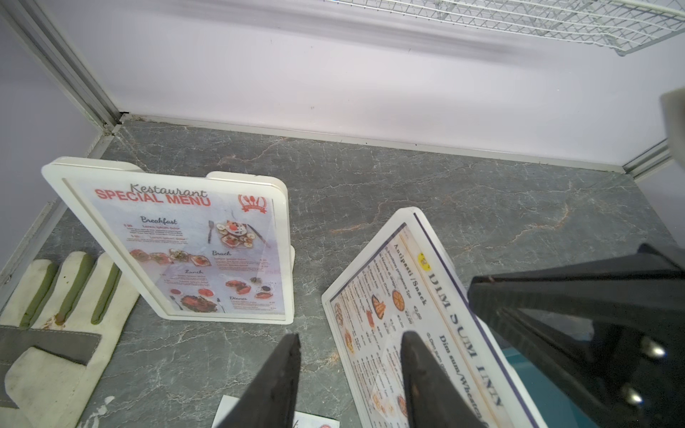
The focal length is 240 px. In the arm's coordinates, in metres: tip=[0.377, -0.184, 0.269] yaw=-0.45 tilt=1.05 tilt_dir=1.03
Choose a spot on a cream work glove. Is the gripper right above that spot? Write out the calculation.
Cream work glove: at (66, 296)
Where the gripper would land: (316, 367)
Error right in the picture ~ -0.318 m
Error up in the picture ~ 0.073 m
Picture right, in the arm's axes = (cos(yaw), sin(yaw)) = (cos(-0.45), sin(-0.45)) = (0.900, -0.435)
Picture up, in the arm's axes = (-sin(yaw), cos(yaw)) = (0.435, 0.900)
Move = error right * picture right + error up * picture up = -0.318 * (0.900, -0.435) + 0.073 * (0.435, 0.900) = (-0.254, 0.204) m
New position = tip + move = (0.377, -0.184) + (-0.254, 0.204) = (0.123, 0.020) m
Distance to move = sqrt((-0.254)**2 + 0.204**2) = 0.326 m
Lined up (within 0.02 m)? 0.326 >= 0.02, so no
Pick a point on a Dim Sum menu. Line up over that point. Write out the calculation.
Dim Sum menu: at (437, 296)
Where the gripper would land: (316, 367)
Error right in the picture ~ 0.072 m
Error up in the picture ~ 0.033 m
Picture right, in the arm's axes = (cos(yaw), sin(yaw)) = (cos(-0.45), sin(-0.45)) = (0.900, -0.435)
Picture up, in the arm's axes = (-sin(yaw), cos(yaw)) = (0.435, 0.900)
Move = error right * picture right + error up * picture up = 0.072 * (0.900, -0.435) + 0.033 * (0.435, 0.900) = (0.079, -0.002) m
New position = tip + move = (0.377, -0.184) + (0.079, -0.002) = (0.456, -0.186) m
Distance to move = sqrt(0.079**2 + (-0.002)**2) = 0.079 m
Lined up before the move (within 0.02 m)? 0.079 >= 0.02, so no
